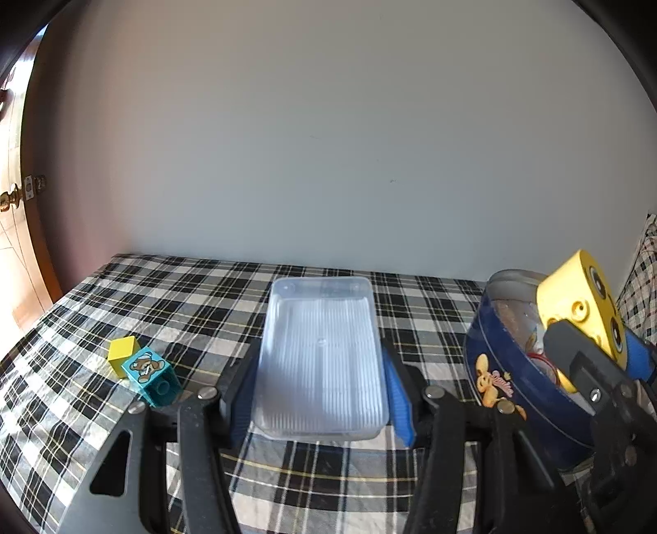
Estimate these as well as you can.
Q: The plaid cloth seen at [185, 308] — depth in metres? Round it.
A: Somewhere near 0.27 metres.
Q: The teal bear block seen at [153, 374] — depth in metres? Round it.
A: Somewhere near 0.15 metres.
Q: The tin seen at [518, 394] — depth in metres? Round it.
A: Somewhere near 0.13 metres.
